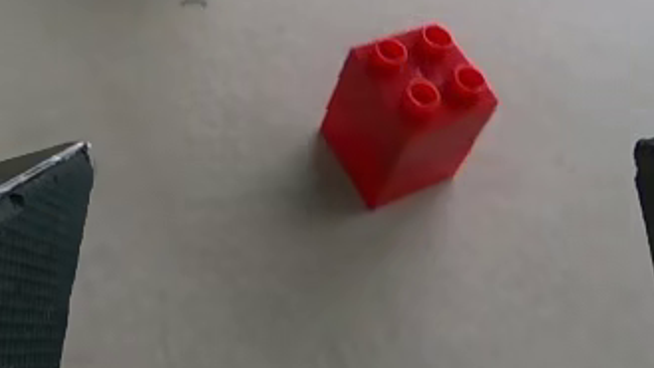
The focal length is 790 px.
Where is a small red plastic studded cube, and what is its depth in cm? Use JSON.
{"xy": [412, 106], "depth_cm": 19.5}
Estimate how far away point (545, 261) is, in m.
0.22
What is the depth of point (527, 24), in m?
0.28
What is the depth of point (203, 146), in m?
0.22
